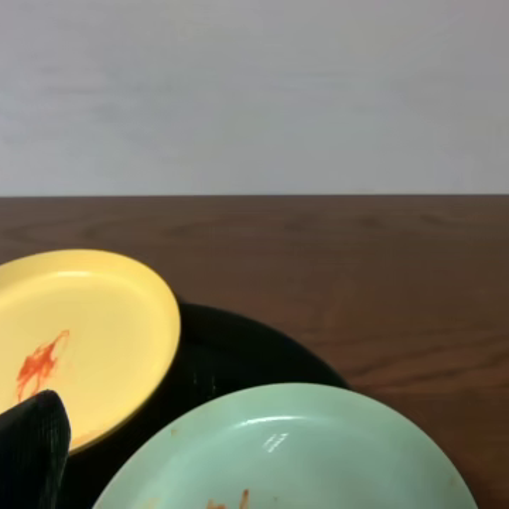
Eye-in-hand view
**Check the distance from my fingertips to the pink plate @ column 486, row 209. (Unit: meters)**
No pink plate in view.

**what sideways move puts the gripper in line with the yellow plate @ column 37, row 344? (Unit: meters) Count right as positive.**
-0.177

